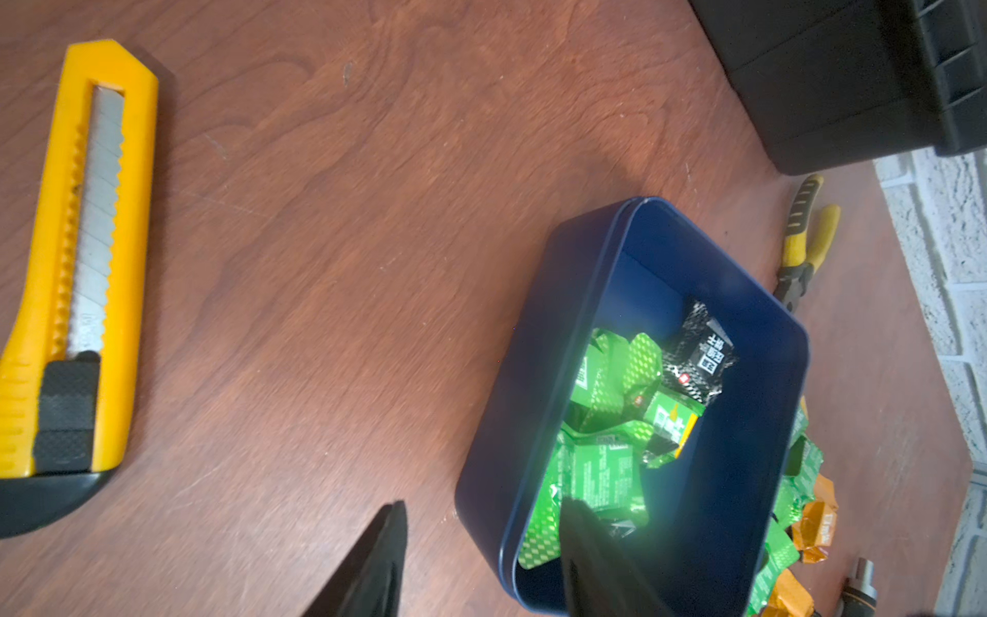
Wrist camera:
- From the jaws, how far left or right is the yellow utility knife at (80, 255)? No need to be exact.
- 14 cm left
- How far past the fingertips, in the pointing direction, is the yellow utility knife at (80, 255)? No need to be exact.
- 5 cm
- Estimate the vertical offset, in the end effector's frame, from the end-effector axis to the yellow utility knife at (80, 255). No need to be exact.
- 5 cm up
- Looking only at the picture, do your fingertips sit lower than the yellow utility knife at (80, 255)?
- yes
